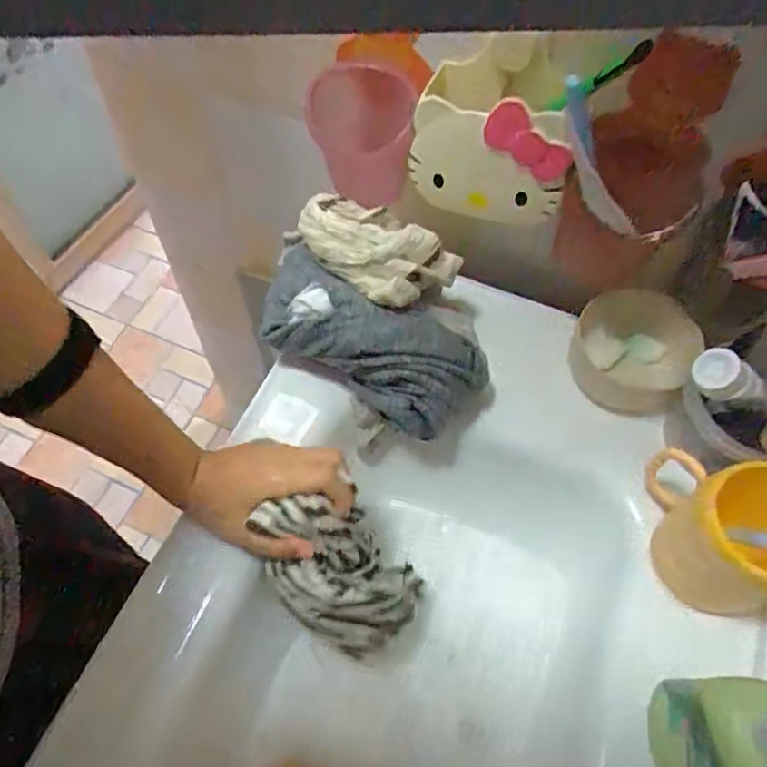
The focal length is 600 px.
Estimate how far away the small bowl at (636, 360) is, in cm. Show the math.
Endpoints: (569, 348), (704, 348)
True span: about 12.5 cm
Span in the image = 704 - 569 = 135 px
Depth = focal length * true span / span in the image = 600 * 12.5 / 135 = 55.6 cm
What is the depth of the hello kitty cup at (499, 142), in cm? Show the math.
Endpoints: (499, 34), (499, 224)
True span: about 14.8 cm
Span in the image = 224 - 34 = 190 px
Depth = focal length * true span / span in the image = 600 * 14.8 / 190 = 46.7 cm
